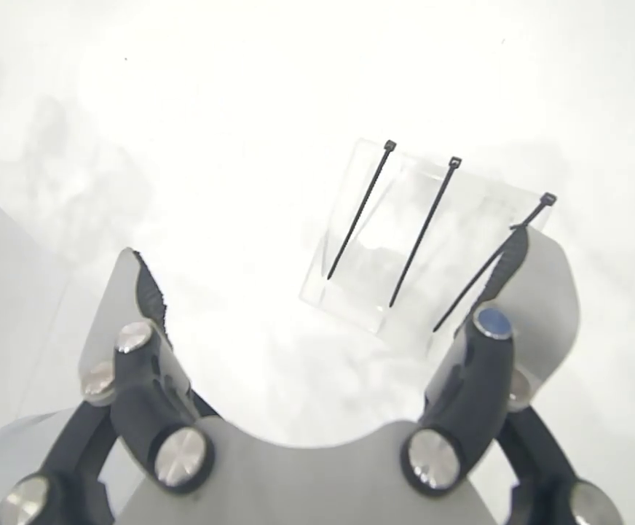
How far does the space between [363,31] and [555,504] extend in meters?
0.22

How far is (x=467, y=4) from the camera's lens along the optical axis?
0.17 metres

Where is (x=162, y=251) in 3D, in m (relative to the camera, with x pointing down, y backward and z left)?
(-0.010, -0.262, 0.121)

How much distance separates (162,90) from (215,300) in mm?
166

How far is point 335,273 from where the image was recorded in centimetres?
21.7

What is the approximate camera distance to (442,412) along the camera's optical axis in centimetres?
7.0

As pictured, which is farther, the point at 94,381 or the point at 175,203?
the point at 175,203

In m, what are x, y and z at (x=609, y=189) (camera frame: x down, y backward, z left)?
(-0.038, -0.162, -0.148)

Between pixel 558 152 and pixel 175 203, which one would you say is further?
pixel 175 203

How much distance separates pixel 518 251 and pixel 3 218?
6.571 feet

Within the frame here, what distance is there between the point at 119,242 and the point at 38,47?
7.65 inches

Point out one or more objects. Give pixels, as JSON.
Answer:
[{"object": "end tie", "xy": [466, 293]}, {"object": "clear plastic sheet", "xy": [390, 224]}]

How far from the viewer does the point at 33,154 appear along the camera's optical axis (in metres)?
0.30

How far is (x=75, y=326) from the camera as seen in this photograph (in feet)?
4.66

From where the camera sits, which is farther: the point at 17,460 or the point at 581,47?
the point at 17,460

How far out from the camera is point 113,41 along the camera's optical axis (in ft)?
0.82

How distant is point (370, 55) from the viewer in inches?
7.43

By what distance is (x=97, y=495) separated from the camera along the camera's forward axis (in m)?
0.07
